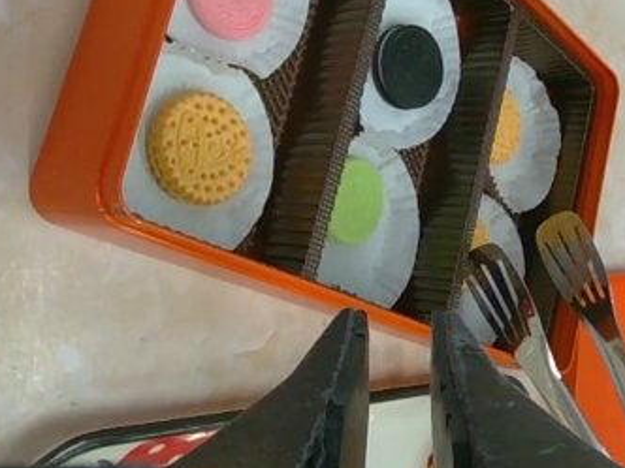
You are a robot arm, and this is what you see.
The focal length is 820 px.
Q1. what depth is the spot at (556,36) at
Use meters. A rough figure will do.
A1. 0.48 meters or so.

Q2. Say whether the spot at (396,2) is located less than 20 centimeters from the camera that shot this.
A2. No.

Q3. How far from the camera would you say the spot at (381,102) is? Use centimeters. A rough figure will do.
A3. Estimated at 43 centimeters.

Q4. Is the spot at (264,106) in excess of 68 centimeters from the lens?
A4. No.

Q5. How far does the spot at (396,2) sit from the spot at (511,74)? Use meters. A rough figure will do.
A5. Somewhere around 0.11 meters.

